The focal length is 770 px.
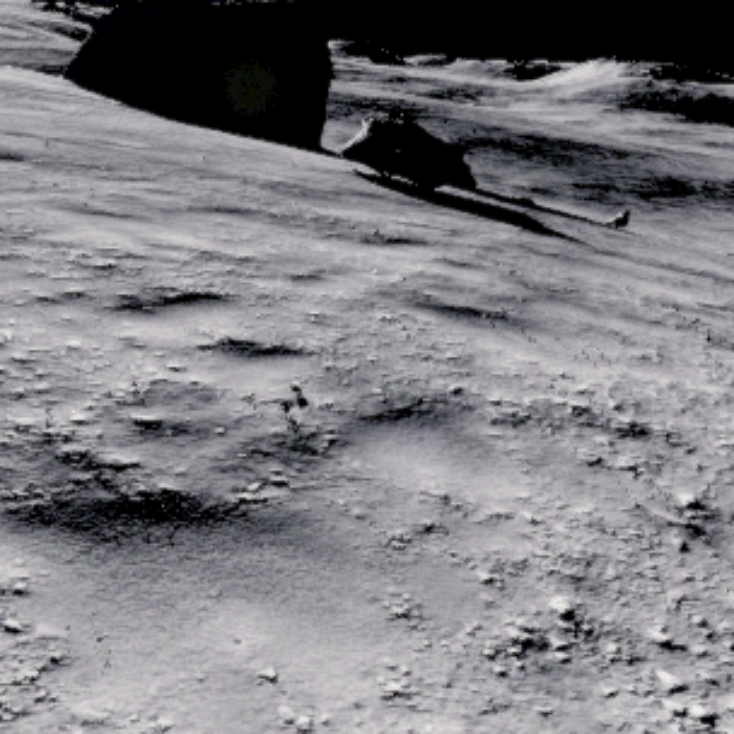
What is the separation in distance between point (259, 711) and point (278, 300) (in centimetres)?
393

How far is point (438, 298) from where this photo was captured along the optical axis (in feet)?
22.9

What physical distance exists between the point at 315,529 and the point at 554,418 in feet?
6.56

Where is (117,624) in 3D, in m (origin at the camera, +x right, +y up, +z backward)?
(-0.81, -0.80, -2.59)

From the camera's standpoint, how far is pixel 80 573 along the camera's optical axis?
277 centimetres

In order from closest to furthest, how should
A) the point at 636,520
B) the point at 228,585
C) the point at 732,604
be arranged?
the point at 228,585 < the point at 732,604 < the point at 636,520

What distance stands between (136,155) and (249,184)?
2577mm

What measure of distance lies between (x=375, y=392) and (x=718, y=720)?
7.91ft

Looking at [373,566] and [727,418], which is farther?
[727,418]

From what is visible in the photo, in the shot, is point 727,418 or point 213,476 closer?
point 213,476

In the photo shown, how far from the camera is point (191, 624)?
8.71ft

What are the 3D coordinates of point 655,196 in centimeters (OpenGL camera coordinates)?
(2502, 1525, -6753)

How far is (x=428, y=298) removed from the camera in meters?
6.92

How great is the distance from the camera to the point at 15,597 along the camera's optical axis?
2612mm

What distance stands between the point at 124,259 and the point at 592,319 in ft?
14.2

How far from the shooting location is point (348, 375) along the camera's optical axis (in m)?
4.82

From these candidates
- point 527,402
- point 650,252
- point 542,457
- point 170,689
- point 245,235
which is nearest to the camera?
point 170,689

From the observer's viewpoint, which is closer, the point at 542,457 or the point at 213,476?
the point at 213,476

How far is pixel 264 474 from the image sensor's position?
11.8 ft

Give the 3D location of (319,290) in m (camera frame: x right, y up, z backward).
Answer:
(-0.41, 0.67, -6.46)

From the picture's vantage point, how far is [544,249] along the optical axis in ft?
34.9

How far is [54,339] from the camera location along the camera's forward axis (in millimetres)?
4587

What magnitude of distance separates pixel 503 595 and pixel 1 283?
4.11 m
